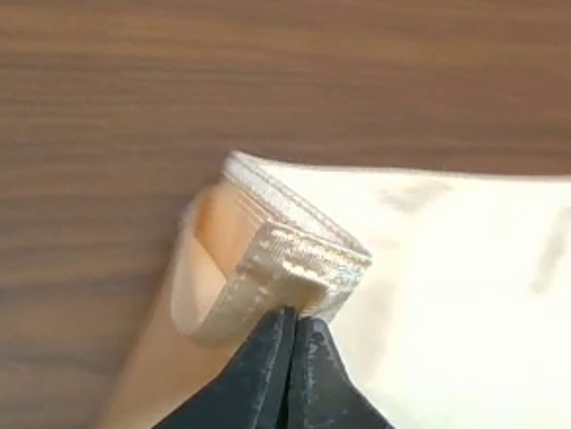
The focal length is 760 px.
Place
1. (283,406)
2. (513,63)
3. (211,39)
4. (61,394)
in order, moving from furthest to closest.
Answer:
(513,63)
(211,39)
(61,394)
(283,406)

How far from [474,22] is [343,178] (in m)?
0.097

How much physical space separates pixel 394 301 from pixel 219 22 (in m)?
0.121

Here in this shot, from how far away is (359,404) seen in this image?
0.099m

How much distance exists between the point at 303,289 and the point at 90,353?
106 mm

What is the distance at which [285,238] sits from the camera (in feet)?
0.518

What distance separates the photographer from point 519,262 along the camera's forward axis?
27.8 cm

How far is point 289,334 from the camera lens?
0.133 meters

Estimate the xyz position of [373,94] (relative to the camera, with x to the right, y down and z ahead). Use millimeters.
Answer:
(34, -46, 289)

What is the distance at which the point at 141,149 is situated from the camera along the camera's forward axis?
260 mm

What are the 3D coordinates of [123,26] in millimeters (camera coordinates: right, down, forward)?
(-57, -67, 274)

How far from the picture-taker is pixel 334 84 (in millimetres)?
286

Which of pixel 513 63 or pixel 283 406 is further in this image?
pixel 513 63

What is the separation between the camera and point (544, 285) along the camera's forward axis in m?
0.277

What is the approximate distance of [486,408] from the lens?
0.840 feet

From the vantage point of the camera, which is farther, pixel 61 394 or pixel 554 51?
pixel 554 51

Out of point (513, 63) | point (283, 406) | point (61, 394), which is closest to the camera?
point (283, 406)

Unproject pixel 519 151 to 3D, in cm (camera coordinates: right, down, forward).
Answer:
(9.3, -2.5, 29.7)

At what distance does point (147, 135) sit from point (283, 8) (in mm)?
76

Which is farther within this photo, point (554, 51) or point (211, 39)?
point (554, 51)

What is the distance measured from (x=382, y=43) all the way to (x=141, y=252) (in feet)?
0.413

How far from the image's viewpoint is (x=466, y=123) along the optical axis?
11.60 inches

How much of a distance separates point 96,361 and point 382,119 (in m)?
0.134
